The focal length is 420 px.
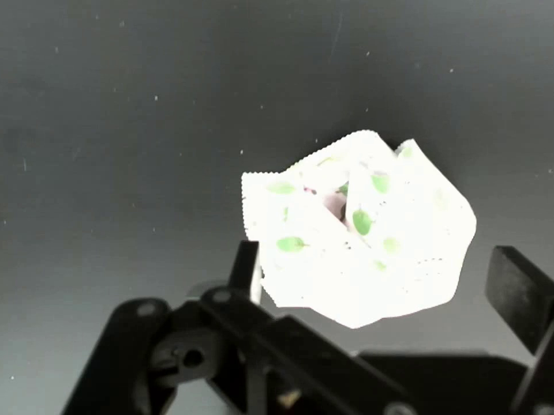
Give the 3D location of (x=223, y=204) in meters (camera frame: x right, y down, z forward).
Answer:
(-0.035, -0.002, 0.276)

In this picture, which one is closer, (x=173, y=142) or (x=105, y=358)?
(x=105, y=358)

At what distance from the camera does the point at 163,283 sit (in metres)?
0.311

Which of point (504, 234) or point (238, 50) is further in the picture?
point (504, 234)

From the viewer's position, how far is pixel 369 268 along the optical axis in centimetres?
27.4

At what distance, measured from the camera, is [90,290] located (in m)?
0.310

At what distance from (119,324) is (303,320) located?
24.6cm

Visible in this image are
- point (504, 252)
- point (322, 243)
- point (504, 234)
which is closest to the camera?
point (504, 252)

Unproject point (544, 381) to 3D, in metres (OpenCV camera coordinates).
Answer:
(0.049, 0.032, 0.075)

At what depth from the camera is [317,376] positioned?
7.9 centimetres

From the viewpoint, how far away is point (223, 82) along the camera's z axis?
0.773 ft

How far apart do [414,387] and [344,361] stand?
0.015m

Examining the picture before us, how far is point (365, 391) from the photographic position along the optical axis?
0.073 m

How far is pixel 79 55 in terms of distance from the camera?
0.742 ft

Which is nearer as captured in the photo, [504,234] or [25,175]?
[25,175]

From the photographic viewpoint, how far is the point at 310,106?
0.244 meters

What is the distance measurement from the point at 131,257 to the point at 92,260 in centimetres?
2.6

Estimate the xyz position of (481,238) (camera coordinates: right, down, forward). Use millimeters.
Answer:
(147, 23, 298)

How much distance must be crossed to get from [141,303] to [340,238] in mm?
172

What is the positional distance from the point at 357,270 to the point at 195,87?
0.150 metres

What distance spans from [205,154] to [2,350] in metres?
0.237

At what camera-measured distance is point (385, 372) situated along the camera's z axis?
8.7 centimetres

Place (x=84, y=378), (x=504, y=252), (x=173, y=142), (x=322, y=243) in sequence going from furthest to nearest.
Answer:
(x=322, y=243)
(x=173, y=142)
(x=504, y=252)
(x=84, y=378)
